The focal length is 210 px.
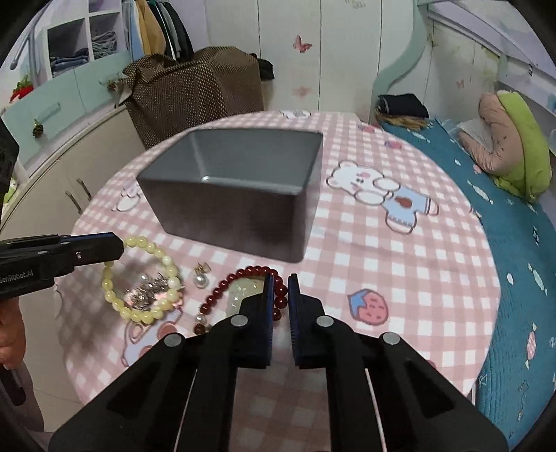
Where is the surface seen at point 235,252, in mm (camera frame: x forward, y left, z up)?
(178, 36, -22)

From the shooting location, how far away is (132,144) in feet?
2.59

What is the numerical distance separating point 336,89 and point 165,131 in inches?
44.10

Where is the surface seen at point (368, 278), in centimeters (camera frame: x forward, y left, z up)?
(15.1, -7.0, -4.0)

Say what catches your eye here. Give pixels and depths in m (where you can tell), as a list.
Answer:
- dark bracelet [243, 289]
- pale bracelet [146, 278]
- bench [400, 278]: 0.147 m
- pearl earring [200, 278]: 0.159 m
- box [236, 194]: 0.129 m

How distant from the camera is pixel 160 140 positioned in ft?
2.85

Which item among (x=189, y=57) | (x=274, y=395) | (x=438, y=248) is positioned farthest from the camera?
(x=189, y=57)

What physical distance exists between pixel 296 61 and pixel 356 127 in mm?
1179

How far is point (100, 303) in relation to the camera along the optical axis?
0.14m

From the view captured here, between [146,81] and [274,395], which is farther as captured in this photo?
[146,81]

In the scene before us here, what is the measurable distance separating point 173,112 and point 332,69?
41.34 inches

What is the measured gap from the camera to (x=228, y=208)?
0.463 feet

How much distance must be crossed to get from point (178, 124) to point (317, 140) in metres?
0.83

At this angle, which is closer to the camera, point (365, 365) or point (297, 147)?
point (365, 365)

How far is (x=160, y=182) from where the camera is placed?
0.466 feet

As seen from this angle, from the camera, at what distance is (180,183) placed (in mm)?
136

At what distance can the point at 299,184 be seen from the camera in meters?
0.23

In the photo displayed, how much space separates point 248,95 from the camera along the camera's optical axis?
89.1cm
